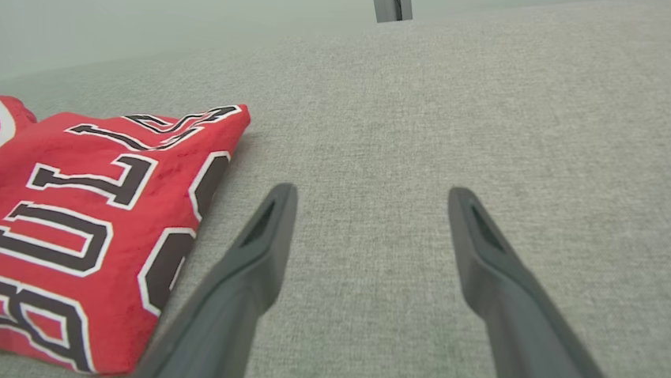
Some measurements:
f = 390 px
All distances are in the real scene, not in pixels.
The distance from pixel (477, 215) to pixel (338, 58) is 256 millimetres.
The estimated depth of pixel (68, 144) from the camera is 206 millimetres.
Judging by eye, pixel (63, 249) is 171 millimetres from the camera.
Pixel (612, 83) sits 216 millimetres from the camera.
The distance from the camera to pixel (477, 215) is 93 millimetres.
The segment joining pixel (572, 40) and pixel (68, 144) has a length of 328 millimetres.
